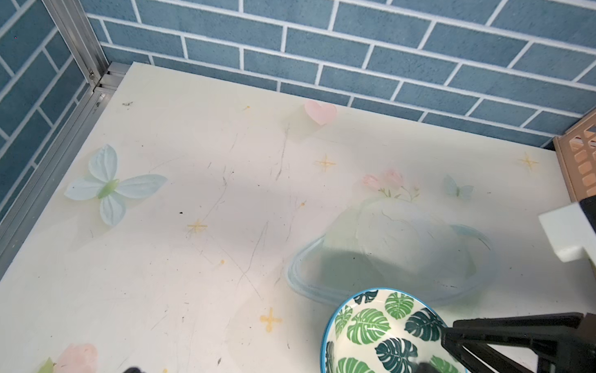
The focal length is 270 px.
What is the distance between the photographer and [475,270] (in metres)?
0.355

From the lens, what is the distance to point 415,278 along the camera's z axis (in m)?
0.334

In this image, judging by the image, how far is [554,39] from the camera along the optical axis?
0.386 metres

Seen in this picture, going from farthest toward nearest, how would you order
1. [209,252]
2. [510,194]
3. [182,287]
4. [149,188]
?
[510,194] > [149,188] > [209,252] > [182,287]

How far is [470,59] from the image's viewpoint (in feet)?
1.356

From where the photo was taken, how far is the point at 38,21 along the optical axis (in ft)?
1.205

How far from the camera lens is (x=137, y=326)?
0.842ft

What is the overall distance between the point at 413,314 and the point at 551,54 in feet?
1.246

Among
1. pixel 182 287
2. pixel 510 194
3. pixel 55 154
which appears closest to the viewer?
pixel 182 287

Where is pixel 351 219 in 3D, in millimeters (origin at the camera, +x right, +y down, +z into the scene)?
(68, 42, 361)

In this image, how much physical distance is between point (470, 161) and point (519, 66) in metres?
0.129

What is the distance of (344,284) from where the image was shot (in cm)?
31.6

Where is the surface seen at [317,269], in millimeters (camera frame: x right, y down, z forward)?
(21, 92, 319)

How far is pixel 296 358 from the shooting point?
0.269m

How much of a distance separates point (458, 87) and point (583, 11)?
13.3 centimetres

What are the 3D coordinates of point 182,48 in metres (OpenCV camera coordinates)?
(-0.185, -0.204, 0.442)

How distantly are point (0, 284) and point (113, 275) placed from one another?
11.0cm

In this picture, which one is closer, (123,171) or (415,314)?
(415,314)

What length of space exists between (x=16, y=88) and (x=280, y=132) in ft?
1.150

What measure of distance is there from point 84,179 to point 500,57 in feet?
1.862

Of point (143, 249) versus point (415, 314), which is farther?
point (143, 249)

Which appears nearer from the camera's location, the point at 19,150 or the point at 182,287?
the point at 182,287

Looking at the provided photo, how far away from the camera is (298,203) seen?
358 mm
